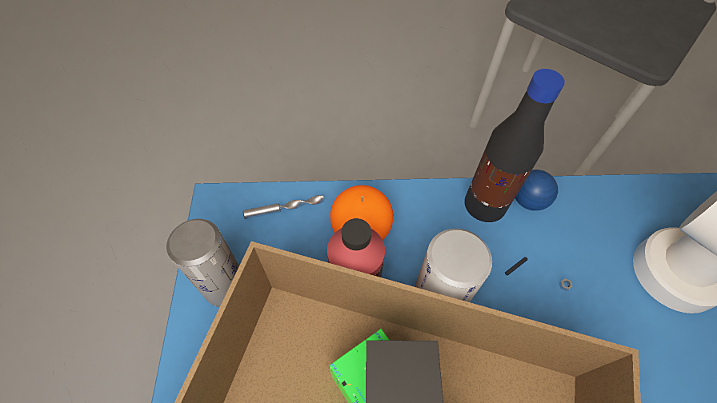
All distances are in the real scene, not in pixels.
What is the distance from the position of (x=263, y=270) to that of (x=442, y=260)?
0.661 ft

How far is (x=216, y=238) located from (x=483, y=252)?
0.270m

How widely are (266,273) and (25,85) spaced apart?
166.7 centimetres

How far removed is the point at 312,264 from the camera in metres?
0.432

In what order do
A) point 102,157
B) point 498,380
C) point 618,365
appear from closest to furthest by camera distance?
point 618,365 < point 498,380 < point 102,157

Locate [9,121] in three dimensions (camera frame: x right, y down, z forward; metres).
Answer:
(-1.229, -0.283, 1.512)

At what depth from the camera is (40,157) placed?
4.695 ft

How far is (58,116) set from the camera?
152.7cm

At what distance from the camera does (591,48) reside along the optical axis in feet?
3.473

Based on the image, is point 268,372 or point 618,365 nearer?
point 618,365

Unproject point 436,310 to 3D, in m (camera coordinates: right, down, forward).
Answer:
(0.080, 0.112, 0.440)

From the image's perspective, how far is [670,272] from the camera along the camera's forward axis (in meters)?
0.522

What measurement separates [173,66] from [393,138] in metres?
0.911

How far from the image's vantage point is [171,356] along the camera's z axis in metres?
0.497

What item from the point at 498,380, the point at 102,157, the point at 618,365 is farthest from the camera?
the point at 102,157

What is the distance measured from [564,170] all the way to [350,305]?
1174 millimetres

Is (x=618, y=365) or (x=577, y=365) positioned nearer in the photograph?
(x=618, y=365)

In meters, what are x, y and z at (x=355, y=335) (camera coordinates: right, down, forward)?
(-0.003, 0.159, 0.509)

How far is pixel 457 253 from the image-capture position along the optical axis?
43.6 centimetres

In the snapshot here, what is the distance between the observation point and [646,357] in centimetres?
50.3

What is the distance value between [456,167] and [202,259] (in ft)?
3.712

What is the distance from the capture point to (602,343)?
0.393 m
